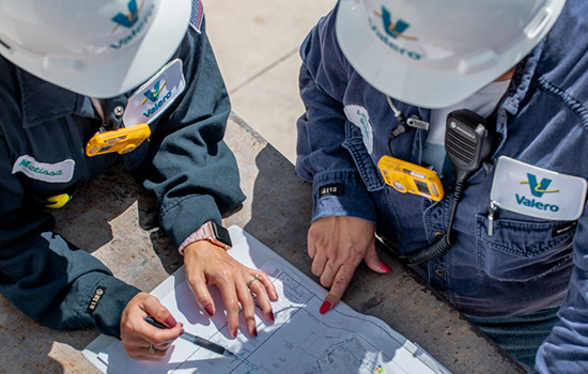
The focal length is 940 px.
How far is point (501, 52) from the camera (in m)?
1.08
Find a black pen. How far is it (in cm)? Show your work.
Pixel: (196, 340)
Edges: (144, 318), (236, 356)
Size in pixels = sqrt((236 - 144)^2 + (356 - 318)^2) = 100 px
Real size: about 13.5 cm
Depth = focal length * real size / size in pixels = 940 * 13.5 / 100 = 126.9 cm
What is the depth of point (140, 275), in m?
1.38
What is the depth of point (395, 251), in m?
1.40
